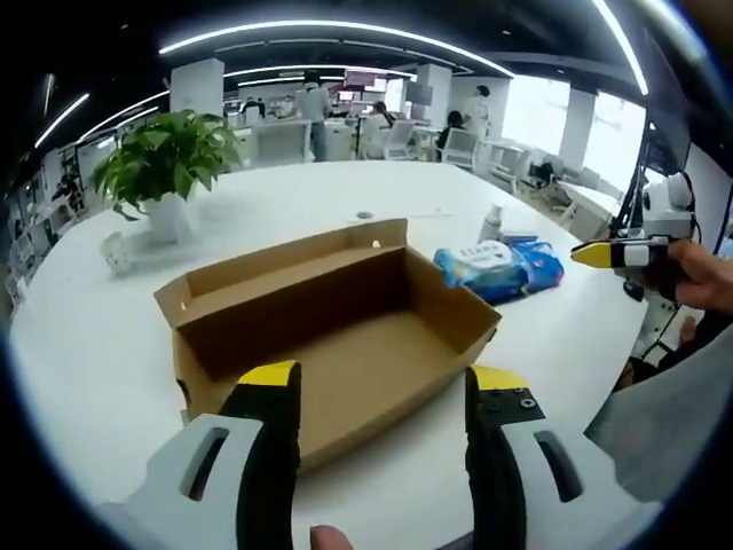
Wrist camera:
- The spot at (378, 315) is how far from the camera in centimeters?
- About 32.3 cm.
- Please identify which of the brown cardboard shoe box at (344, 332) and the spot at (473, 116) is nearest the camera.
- the brown cardboard shoe box at (344, 332)
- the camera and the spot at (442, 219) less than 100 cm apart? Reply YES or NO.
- YES
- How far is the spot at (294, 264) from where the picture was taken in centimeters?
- The depth is 37.9 cm.
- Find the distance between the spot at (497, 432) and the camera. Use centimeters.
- It's 5.0 cm away.
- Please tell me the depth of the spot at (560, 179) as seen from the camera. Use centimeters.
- Its depth is about 342.0 cm.
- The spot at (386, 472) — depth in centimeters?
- Roughly 16.5 cm from the viewpoint.
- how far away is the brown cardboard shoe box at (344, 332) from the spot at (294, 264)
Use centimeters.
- approx 15.2 cm
